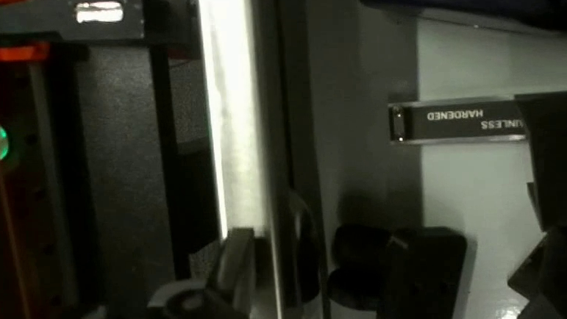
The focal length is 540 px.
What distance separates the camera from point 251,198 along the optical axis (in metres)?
0.152

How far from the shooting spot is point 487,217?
203 mm

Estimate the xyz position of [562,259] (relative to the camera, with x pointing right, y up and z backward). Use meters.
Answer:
(0.078, -0.028, -0.148)

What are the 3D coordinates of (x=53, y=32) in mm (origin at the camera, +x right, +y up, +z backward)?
(-82, 45, -197)

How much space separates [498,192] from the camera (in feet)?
0.656

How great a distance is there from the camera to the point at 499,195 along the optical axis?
0.200 metres

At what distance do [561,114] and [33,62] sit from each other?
0.671 ft

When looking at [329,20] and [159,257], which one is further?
[159,257]

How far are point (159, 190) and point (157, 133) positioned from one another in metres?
0.025

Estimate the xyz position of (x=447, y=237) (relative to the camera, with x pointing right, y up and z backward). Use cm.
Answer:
(6.0, -2.9, -19.6)

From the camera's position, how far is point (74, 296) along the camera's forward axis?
25.1 centimetres

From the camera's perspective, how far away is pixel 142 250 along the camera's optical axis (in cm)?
24.8

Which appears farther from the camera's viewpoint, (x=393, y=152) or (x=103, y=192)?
(x=103, y=192)

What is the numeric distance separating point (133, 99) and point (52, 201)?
59mm

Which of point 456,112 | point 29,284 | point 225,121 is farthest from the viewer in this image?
point 29,284

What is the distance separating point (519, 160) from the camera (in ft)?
0.642

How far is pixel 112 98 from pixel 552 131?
174mm

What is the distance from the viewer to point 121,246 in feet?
0.823

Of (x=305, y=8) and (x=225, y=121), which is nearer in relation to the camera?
(x=225, y=121)

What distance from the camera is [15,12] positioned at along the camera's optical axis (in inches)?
7.86

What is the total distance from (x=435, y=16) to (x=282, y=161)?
6.8cm

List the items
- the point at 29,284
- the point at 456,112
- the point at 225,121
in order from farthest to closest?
1. the point at 29,284
2. the point at 456,112
3. the point at 225,121

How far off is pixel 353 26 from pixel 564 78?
0.077 meters
